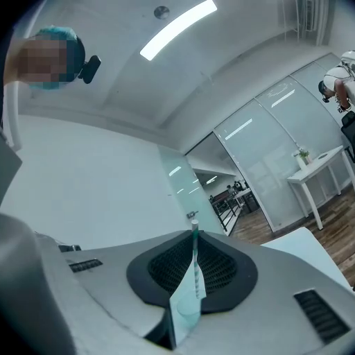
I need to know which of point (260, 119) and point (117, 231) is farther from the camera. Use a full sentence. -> Of the two, point (260, 119) and point (117, 231), the farther is point (260, 119).
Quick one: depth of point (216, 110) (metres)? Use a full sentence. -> The z-distance from the camera to point (216, 110) is 1.92 metres.
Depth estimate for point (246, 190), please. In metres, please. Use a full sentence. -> Point (246, 190) lies at roughly 3.11 metres from the camera.
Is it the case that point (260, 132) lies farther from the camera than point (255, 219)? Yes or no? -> no
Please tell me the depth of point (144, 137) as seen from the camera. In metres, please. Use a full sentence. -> In this image, the depth of point (144, 137) is roughly 2.22 metres.
